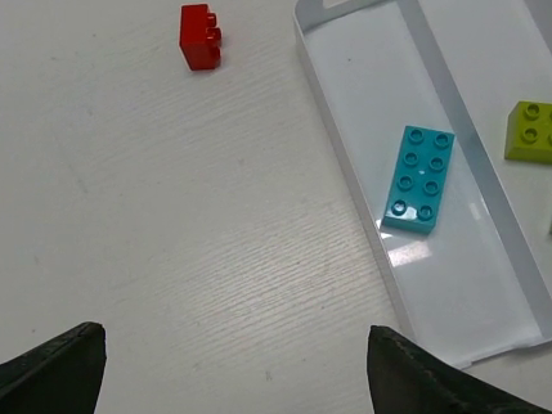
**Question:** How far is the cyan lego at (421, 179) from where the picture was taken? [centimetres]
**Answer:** About 32 cm

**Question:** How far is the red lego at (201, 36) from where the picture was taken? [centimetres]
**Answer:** About 35 cm

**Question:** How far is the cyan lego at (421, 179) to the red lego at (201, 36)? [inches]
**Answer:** About 7 in

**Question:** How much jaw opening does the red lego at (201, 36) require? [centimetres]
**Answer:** About 3 cm

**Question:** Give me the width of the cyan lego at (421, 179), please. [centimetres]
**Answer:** About 3 cm

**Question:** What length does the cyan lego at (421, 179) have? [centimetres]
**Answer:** About 7 cm

